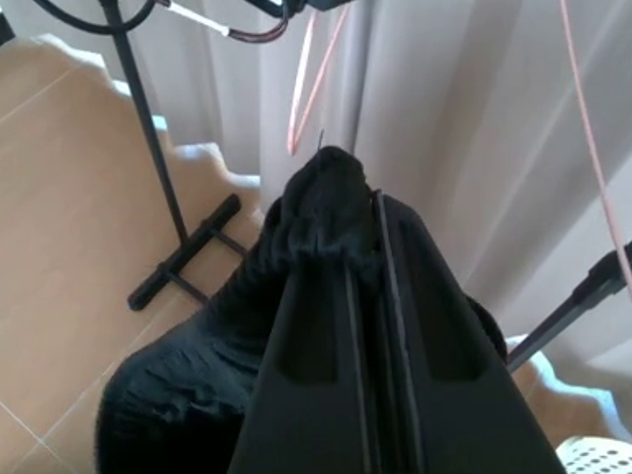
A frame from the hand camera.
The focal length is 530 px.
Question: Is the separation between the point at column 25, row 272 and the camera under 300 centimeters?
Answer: Yep.

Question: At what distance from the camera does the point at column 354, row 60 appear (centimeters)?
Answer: I'd estimate 84.5 centimeters.

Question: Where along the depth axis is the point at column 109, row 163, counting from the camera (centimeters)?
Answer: It's 156.8 centimeters away.

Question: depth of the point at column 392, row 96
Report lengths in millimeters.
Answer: Around 880 millimeters.

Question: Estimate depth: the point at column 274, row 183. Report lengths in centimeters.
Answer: Roughly 131.7 centimeters from the viewpoint.

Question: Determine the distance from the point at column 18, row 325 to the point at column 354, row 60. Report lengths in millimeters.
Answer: Around 1035 millimeters, point to point.

